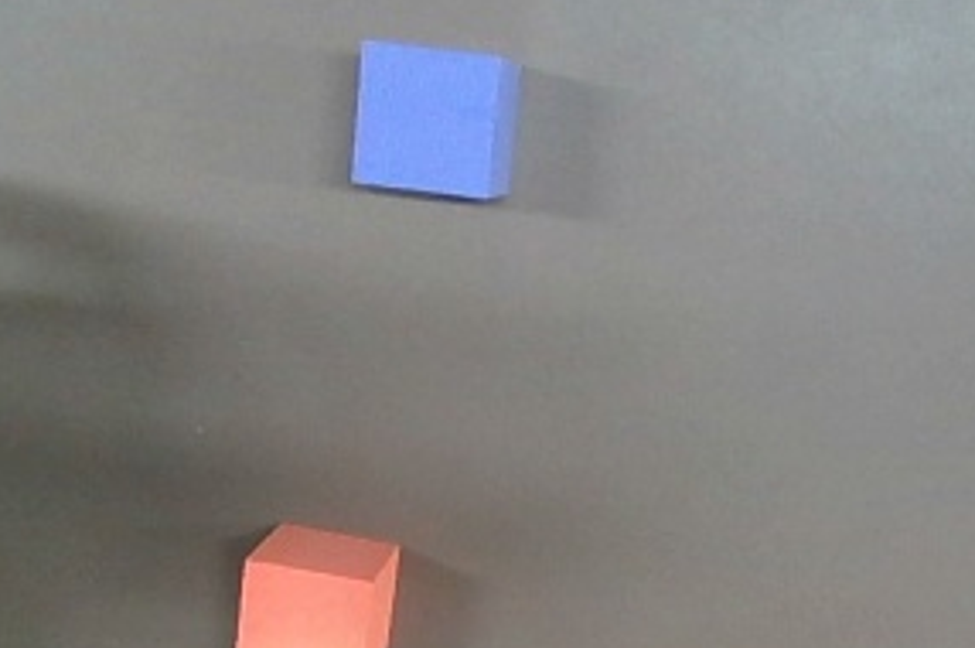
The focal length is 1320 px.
* **the blue block located at x=434, y=107 camera depth (inches):** 22
* **the orange block located at x=315, y=584 camera range (inches):** 24
